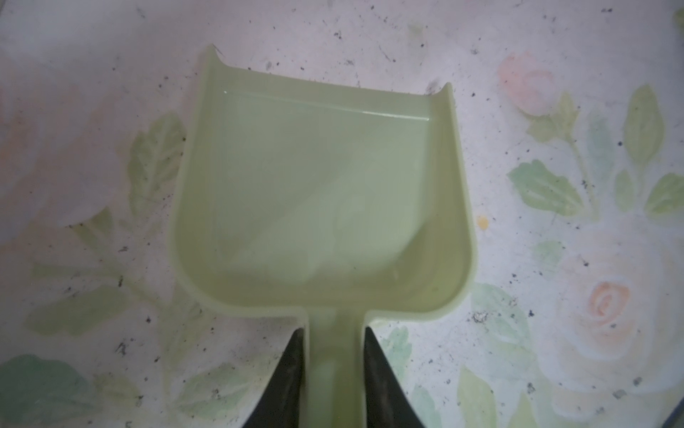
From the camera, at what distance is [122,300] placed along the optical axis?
121mm

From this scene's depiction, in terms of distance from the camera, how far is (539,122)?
0.151 metres

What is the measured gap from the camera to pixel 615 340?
0.493 feet

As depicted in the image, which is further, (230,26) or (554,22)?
(554,22)

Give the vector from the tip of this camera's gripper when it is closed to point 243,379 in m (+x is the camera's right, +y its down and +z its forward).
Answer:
(-0.046, 0.033, 0.031)

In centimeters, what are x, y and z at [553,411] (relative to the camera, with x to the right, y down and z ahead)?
(13.1, 11.4, 14.3)

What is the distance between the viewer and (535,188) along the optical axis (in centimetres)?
14.9

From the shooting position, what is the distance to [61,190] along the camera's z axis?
0.394 ft

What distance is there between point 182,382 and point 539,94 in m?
0.257

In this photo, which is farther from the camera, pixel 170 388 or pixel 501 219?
pixel 501 219

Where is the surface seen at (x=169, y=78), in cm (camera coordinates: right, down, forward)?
(-8.8, -6.3, 12.8)

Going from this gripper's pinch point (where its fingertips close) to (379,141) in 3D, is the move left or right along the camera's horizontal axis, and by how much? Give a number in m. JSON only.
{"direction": "right", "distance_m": 0.026}

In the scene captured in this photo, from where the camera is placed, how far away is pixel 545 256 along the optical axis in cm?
14.8

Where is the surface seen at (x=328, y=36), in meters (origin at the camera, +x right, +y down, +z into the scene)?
(-0.003, -0.091, 0.139)

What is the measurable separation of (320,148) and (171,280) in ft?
0.328

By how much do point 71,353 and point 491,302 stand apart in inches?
8.80

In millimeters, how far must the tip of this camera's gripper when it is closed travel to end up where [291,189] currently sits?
69

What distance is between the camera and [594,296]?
150 millimetres

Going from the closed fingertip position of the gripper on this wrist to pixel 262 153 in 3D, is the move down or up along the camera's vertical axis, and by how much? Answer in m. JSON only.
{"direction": "up", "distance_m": 0.077}

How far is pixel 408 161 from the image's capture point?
0.135 meters

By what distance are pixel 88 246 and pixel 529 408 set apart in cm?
25.7

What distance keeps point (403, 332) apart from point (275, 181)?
0.105 m

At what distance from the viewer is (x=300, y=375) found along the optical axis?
78 millimetres
